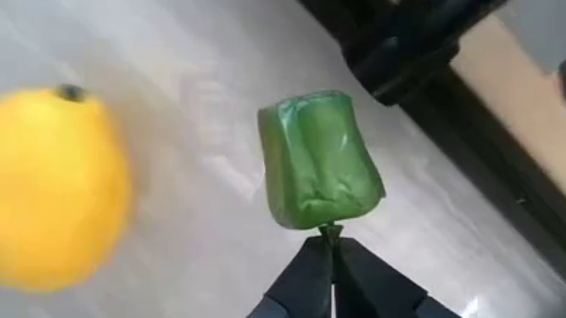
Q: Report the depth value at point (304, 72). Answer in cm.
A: approximately 16.5 centimetres
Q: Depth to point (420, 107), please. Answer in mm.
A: approximately 154 millimetres
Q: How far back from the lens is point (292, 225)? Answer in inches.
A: approximately 4.3 inches
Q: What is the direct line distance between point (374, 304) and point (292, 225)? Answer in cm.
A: approximately 4.0 centimetres
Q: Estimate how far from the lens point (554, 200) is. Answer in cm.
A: approximately 16.4 centimetres
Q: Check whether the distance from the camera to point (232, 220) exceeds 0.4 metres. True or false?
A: false
